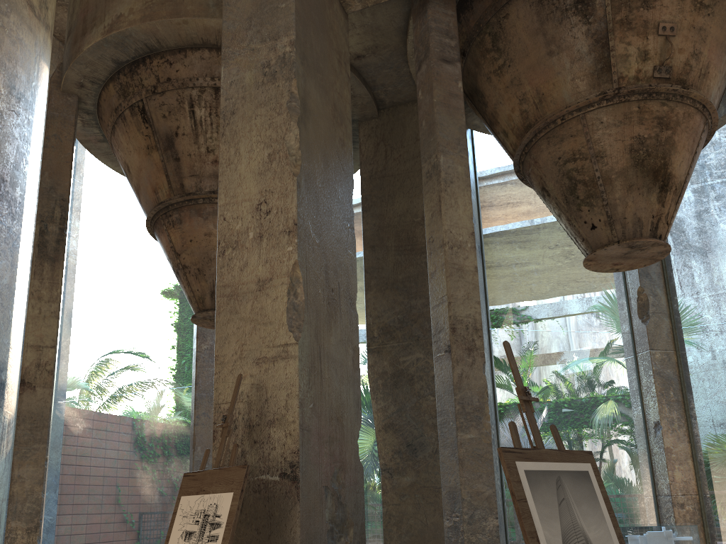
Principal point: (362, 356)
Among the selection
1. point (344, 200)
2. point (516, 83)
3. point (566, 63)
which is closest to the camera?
point (344, 200)

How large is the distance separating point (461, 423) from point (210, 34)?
5039mm

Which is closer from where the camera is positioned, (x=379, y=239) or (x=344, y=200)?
(x=344, y=200)

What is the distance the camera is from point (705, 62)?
5.75 metres

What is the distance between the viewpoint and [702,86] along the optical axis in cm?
580

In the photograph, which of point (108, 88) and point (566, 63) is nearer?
point (566, 63)

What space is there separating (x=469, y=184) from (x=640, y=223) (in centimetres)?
175

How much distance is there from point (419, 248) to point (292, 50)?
3.52 meters

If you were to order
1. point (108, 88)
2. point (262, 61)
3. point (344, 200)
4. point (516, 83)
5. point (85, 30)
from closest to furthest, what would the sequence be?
point (262, 61), point (344, 200), point (516, 83), point (85, 30), point (108, 88)

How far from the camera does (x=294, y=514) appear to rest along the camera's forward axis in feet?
12.2

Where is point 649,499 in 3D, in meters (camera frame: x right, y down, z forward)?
(15.72, 7.90, 34.24)

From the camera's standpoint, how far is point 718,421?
41.7m

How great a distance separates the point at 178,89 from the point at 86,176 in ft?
65.9

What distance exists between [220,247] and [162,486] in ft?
108

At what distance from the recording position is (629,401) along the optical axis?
4034 centimetres

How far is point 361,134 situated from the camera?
27.3 ft

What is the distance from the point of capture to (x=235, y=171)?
14.5 ft

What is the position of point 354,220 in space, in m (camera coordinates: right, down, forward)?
(-0.56, -9.33, 42.87)

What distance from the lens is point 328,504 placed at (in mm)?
4120

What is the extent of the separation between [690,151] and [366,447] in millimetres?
30878

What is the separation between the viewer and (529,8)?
5.86 m

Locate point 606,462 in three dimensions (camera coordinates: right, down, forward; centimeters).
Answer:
(1709, 745, 4372)
